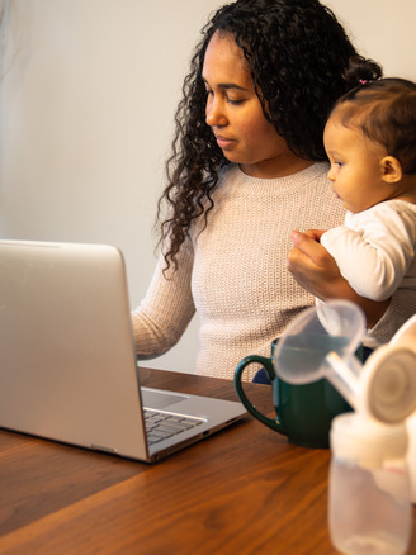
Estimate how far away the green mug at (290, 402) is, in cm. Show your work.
Edges: (234, 371), (329, 445)
Real size ~ 12.9 cm
Size in pixels = sqrt((329 - 234)**2 + (445 - 371)**2) = 120 px
Focal length ~ 760 px
Depth = focal length * real size / size in pixels = 760 * 12.9 / 120 = 81.7 cm
